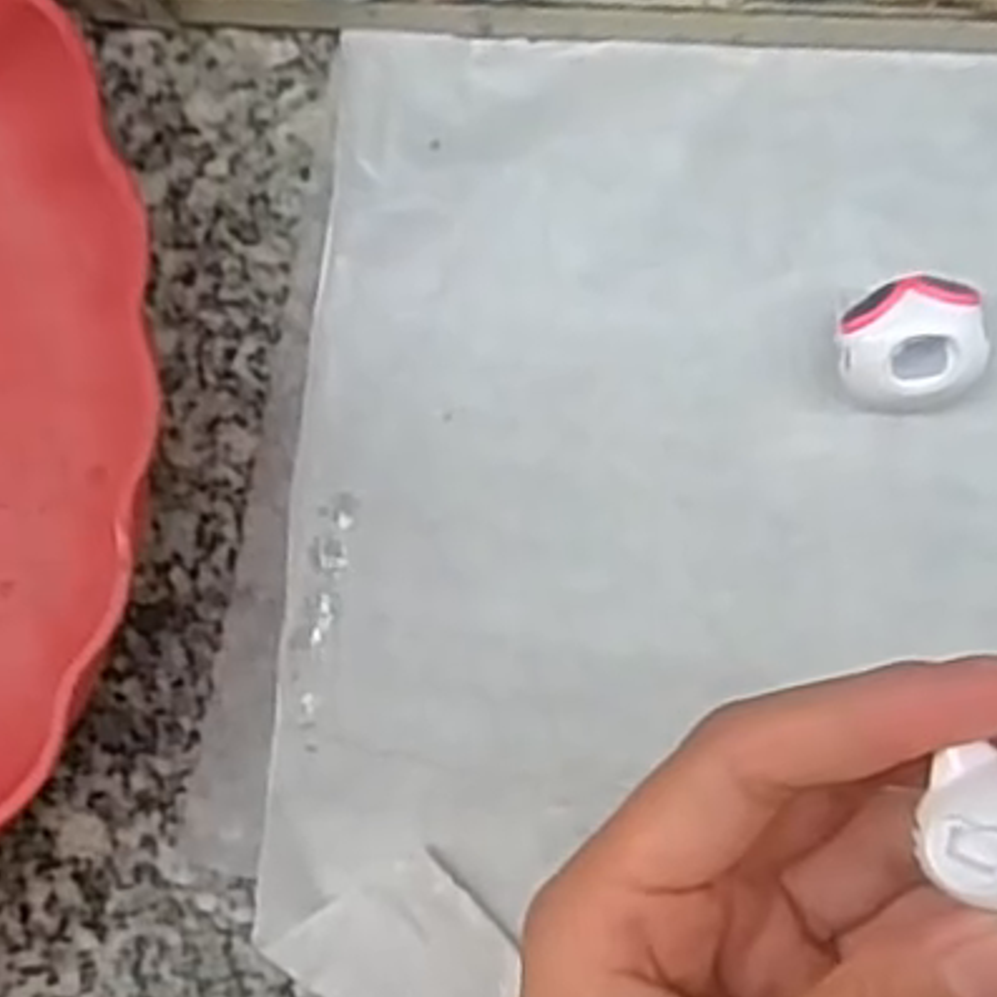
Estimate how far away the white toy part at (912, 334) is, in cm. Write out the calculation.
Edges: (834, 342), (990, 342)
Actual span ≈ 2.8 cm
Apparent span = 990 − 834 = 156 px
Focal length ≈ 1460 px
Depth = focal length × actual span / apparent span = 1460 × 2.8 / 156 = 26.2 cm
